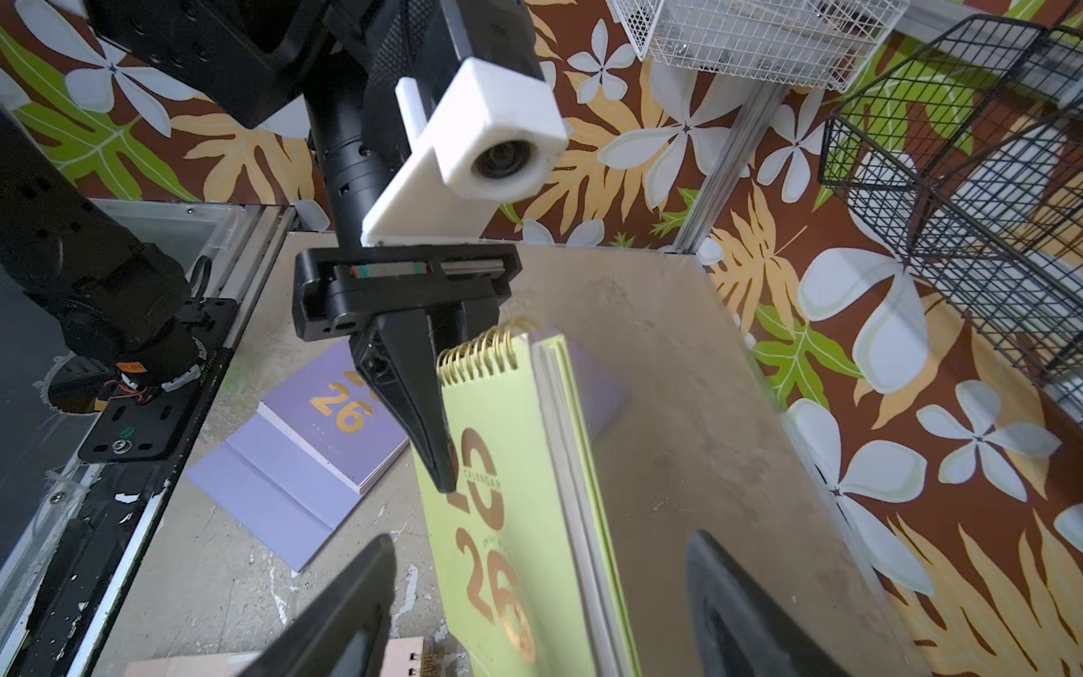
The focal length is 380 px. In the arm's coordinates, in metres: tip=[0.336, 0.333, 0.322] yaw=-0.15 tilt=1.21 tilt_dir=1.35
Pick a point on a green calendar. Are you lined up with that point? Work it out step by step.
Green calendar: at (514, 528)
Going straight down, the gripper lands at: (500, 614)
Offset right in the image ≈ -0.002 m
Offset up in the image ≈ 0.016 m
Image right, in the arm's axes = (cos(yaw), sin(yaw)) = (cos(-0.15), sin(-0.15)) = (0.989, -0.149)
Image up, in the arm's axes = (-sin(yaw), cos(yaw)) = (0.149, 0.989)
Move = offset right × image right + offset up × image up = -0.002 × (0.989, -0.149) + 0.016 × (0.149, 0.989) = (0.000, 0.016) m
New position = tip + move = (0.336, 0.333) + (0.000, 0.016) = (0.336, 0.349) m
Length of the move = √(0.000² + 0.016²) = 0.016 m
Lined up (within 0.02 m)? 0.016 < 0.02, so yes
